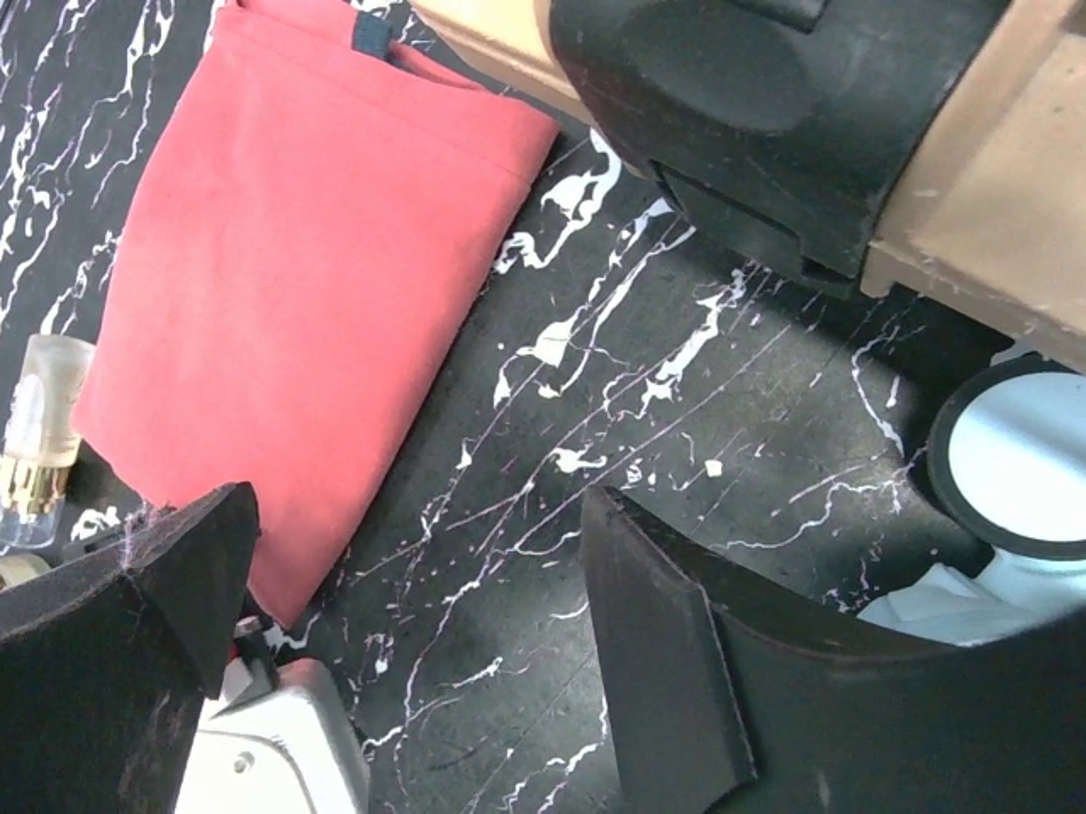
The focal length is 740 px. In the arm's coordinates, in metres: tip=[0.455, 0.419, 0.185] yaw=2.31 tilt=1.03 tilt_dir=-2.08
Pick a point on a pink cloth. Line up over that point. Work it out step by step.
Pink cloth: at (341, 170)
Where the gripper would land: (614, 484)
Offset right in the picture: about -0.108 m
Offset up in the picture: about 0.137 m
Picture right, in the arm's axes = (cos(yaw), sin(yaw)) = (cos(2.31), sin(2.31)) = (-0.674, 0.739)
Picture up, in the arm's axes = (-sin(yaw), cos(yaw)) = (-0.739, -0.674)
Move = offset right * picture right + offset up * picture up = -0.108 * (-0.674, 0.739) + 0.137 * (-0.739, -0.674) = (-0.028, -0.172) m
Target = tip + move = (0.455, 0.419) + (-0.028, -0.172) = (0.427, 0.247) m
Length of the move = sqrt((-0.028)^2 + (-0.172)^2) = 0.174 m
Lined up before moving (within 0.02 m)? 0.174 >= 0.02, so no
